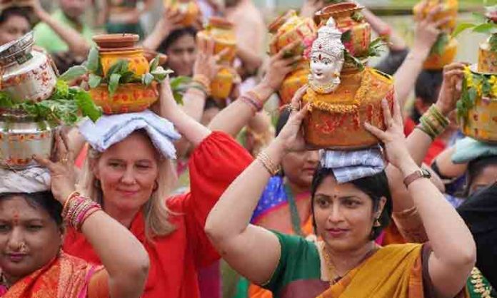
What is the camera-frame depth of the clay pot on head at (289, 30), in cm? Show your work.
Opposite edges: (269, 44), (315, 27)
True size across the line of sight: about 22.1 cm
Size in pixels = sqrt((315 - 269)^2 + (44 - 27)^2) = 49 px
Focal length: about 2590 px
Distance from the camera = focal length * true size / size in pixels = 2590 * 22.1 / 49 = 1168.1 cm
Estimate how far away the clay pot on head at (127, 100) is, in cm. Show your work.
Opposite edges: (92, 98), (158, 96)
True size across the line of sight: about 26.6 cm
Size in pixels = sqrt((158 - 92)^2 + (98 - 96)^2) = 66 px
Distance from the camera = focal length * true size / size in pixels = 2590 * 26.6 / 66 = 1043.8 cm
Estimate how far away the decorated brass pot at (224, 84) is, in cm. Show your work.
Opposite edges: (227, 66), (218, 99)
True size across the line of sight: about 19.3 cm
Size in pixels = sqrt((227 - 218)^2 + (99 - 66)^2) = 34 px
Distance from the camera = focal length * true size / size in pixels = 2590 * 19.3 / 34 = 1470.2 cm
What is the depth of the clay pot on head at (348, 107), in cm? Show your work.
Opposite edges: (302, 102), (392, 102)
True size across the line of sight: about 31.5 cm
Size in pixels = 392 - 302 = 90 px
Distance from the camera = focal length * true size / size in pixels = 2590 * 31.5 / 90 = 906.5 cm
